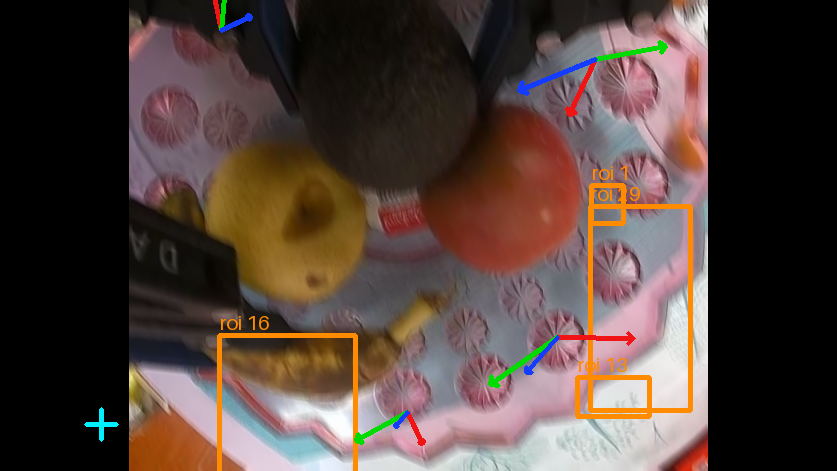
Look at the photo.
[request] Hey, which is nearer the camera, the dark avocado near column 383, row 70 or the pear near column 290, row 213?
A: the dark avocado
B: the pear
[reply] A
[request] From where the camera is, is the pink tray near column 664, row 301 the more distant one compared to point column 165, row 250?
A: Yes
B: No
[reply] A
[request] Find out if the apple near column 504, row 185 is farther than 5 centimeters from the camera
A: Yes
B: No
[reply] A
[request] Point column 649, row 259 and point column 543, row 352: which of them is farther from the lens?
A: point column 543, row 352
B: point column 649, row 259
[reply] A
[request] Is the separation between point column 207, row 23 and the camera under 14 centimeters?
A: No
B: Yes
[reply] B
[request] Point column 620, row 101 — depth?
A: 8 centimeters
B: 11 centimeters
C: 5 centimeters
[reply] B
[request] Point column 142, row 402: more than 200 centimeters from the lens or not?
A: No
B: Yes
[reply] A
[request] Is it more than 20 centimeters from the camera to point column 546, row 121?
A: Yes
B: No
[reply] B
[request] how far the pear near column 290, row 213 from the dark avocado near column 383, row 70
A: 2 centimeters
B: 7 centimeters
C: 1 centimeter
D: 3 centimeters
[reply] B
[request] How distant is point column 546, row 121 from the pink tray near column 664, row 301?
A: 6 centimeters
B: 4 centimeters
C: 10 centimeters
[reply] C
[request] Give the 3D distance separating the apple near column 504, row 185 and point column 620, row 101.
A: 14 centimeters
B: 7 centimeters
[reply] B
